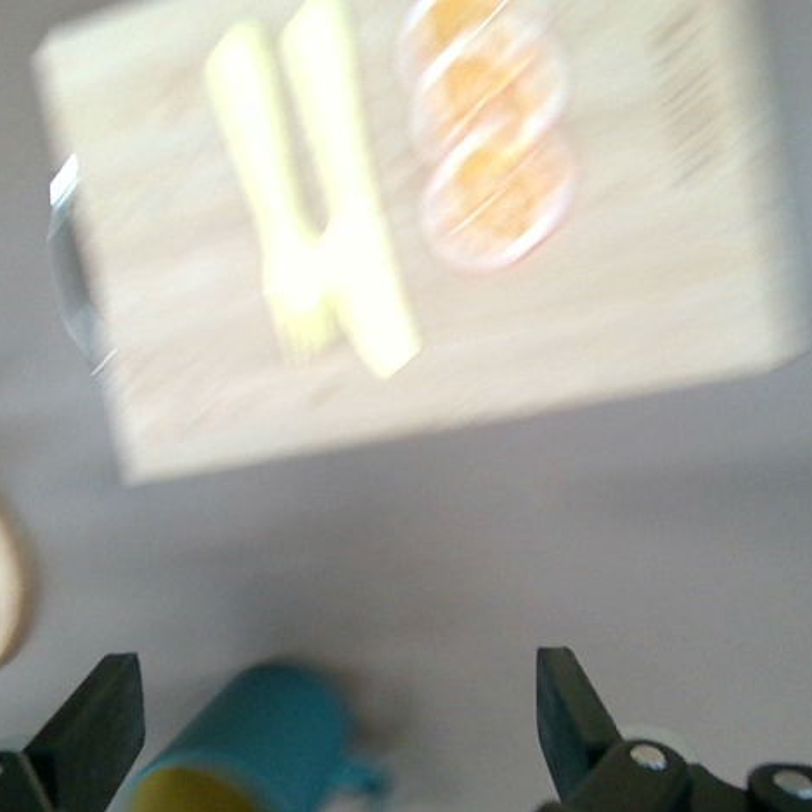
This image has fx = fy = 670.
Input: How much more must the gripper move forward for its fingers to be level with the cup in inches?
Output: 4.3
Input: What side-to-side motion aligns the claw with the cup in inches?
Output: left: 1.7
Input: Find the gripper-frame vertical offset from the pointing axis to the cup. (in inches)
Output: down: 4.0
